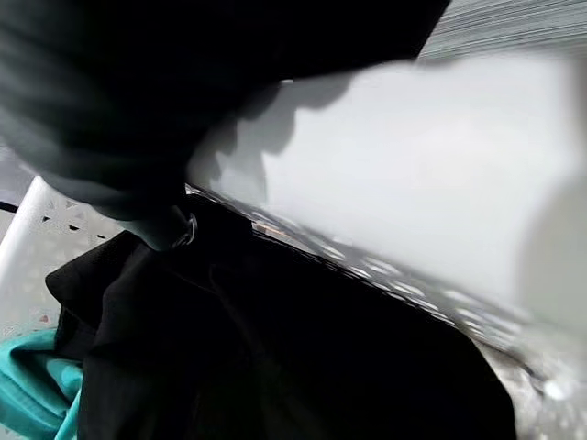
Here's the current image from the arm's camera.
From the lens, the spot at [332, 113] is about 0.06 m away.
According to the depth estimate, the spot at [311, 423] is 0.09 m from the camera.
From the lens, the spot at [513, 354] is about 0.09 m away.
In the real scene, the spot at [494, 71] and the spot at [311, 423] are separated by 0.10 m, point to point.
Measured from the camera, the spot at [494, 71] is 0.04 m away.
